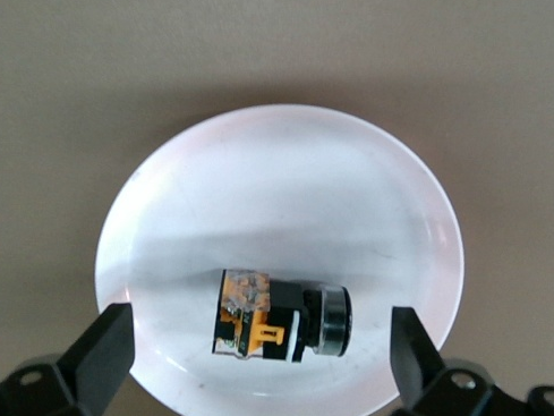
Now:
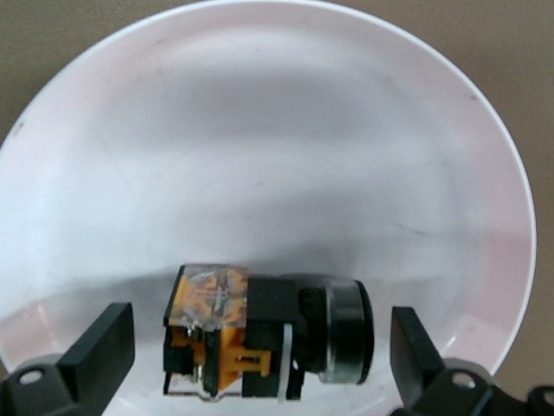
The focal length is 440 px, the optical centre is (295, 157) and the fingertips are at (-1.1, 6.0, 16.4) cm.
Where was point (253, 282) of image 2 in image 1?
[272, 284]
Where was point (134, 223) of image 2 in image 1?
[194, 238]
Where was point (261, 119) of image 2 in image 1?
[285, 175]
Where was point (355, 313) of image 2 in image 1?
[340, 308]
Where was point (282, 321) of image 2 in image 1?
[293, 309]
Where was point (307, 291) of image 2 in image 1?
[309, 292]
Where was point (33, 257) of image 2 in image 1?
[126, 258]
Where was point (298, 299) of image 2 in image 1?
[303, 296]
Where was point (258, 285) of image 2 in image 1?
[276, 285]
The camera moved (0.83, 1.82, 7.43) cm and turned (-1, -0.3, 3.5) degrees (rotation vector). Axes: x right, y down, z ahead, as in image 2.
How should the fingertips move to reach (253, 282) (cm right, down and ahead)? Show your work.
In image 1: (272, 284)
Lens distortion: small
Without the rotation = (272, 284) rotated by (1, 0.3, -3.5) degrees = (282, 277)
Disparity in x = 282 − 253 = 29 px
Pixels from centre = 282 − 295 = -13 px
Depth = (focal length × move right − pixels from centre × move ahead) ÷ disparity = (440 × 0.83 − (-13) × 7.43) ÷ 29 = (365.2 − (-96.59)) ÷ 29 = 461.79 ÷ 29 = 15.9 cm
Right of the camera = (x − centre x) × depth ÷ focal length = (253 − 295) × 15.9 ÷ 440 = -1.5 cm
Down from the camera = (y − centre y) × depth ÷ focal length = (282 − 157) × 15.9 ÷ 440 = 4.5 cm
Offset = (right, down, depth) − fingertips = (-1.5, 4.5, 15.9) − (-1.1, 6.0, 16.4) = (-0.4, -1.5, -0.5) cm
Would the fingertips close on that exact spot? maybe
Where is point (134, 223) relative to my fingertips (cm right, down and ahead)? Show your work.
In image 1: (194, 238)
Lens distortion: small
Without the rotation = (194, 238) rotated by (1, 0.3, -3.5) degrees = (202, 236)
Disparity in x = 202 − 134 = 68 px
Pixels from centre = 202 − 295 = -93 px
Depth = (focal length × move right − pixels from centre × move ahead) ÷ disparity = (440 × 0.83 − (-93) × 7.43) ÷ 68 = (365.2 − (-690.99)) ÷ 68 = 1056.19 ÷ 68 = 15.5 cm
Right of the camera = (x − centre x) × depth ÷ focal length = (134 − 295) × 15.5 ÷ 440 = -5.7 cm
Down from the camera = (y − centre y) × depth ÷ focal length = (223 − 157) × 15.5 ÷ 440 = 2.3 cm
Offset = (right, down, depth) − fingertips = (-5.7, 2.3, 15.5) − (-1.1, 6.0, 16.4) = (-4.6, -3.7, -0.9) cm
Would the fingertips close on that exact spot? no
